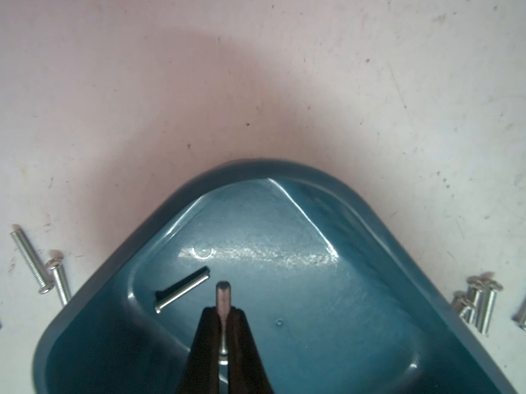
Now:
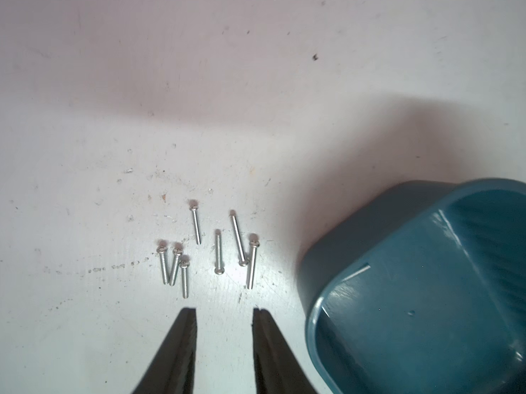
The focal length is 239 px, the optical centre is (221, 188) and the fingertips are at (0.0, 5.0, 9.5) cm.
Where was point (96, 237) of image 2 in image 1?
out of view
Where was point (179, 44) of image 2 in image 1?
out of view
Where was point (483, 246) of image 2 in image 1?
[346, 237]
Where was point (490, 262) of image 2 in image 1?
[361, 256]
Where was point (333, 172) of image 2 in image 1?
[135, 160]
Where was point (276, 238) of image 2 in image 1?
[86, 252]
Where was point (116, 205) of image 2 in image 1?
out of view
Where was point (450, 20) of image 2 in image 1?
out of view
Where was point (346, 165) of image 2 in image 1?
[150, 148]
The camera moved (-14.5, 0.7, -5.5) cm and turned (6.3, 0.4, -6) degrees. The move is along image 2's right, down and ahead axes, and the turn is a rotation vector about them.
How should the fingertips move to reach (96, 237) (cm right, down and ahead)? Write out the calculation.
Same point in image 1: out of view, so can't triangulate
Depth: about 21.1 cm
Right of the camera: about -11.1 cm
Down from the camera: about 4.1 cm
From the fingertips = (right, down, depth) - fingertips = (-11.1, 4.1, 21.1) - (0.0, 5.0, 9.5) = (-11.1, -0.9, 11.6) cm
Between the fingers? no
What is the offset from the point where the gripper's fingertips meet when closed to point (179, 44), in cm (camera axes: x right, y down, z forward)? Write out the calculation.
Same point in image 1: out of view, so can't triangulate
Depth: about 18.3 cm
Right of the camera: about -3.3 cm
Down from the camera: about -10.3 cm
From the fingertips = (right, down, depth) - fingertips = (-3.3, -10.3, 18.3) - (0.0, 5.0, 9.5) = (-3.3, -15.3, 8.8) cm
Between the fingers? no
